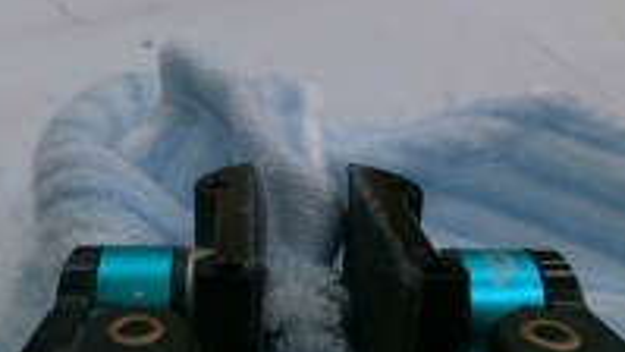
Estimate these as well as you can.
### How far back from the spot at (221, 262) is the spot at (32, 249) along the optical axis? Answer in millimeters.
127 millimeters

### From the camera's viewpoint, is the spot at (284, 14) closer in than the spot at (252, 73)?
no

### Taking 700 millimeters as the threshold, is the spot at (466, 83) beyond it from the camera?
no

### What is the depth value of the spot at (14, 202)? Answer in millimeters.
221 millimeters

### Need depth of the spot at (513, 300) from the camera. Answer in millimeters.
85 millimeters

